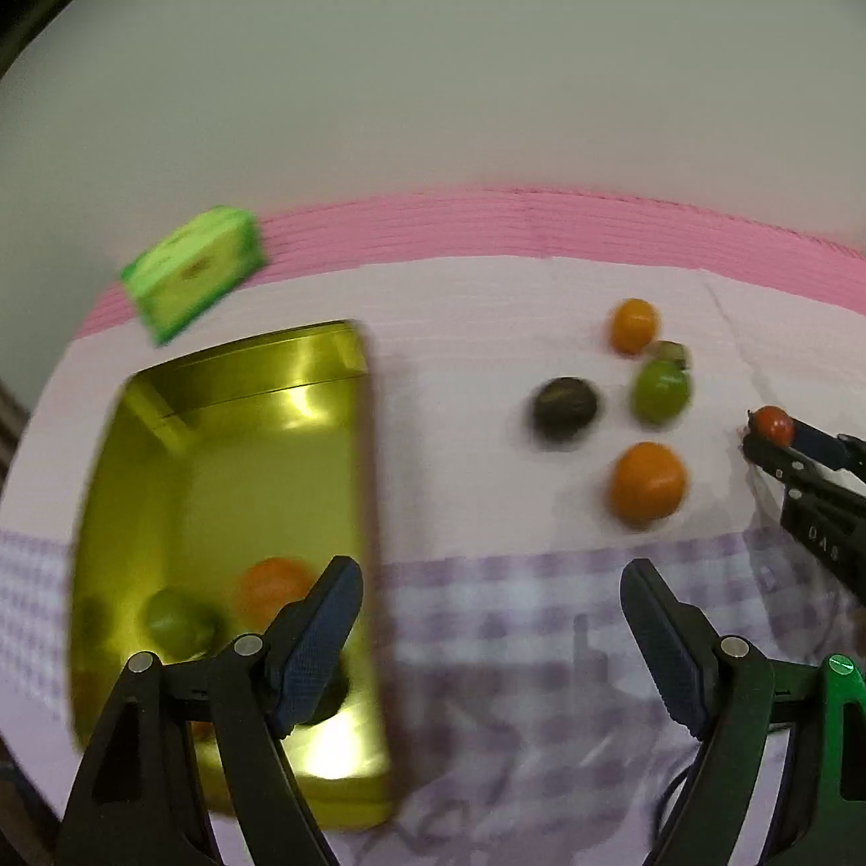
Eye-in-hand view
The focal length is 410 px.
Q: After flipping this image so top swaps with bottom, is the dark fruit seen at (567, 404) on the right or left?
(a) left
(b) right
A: (b) right
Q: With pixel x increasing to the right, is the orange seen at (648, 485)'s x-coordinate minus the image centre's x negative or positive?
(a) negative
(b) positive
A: (b) positive
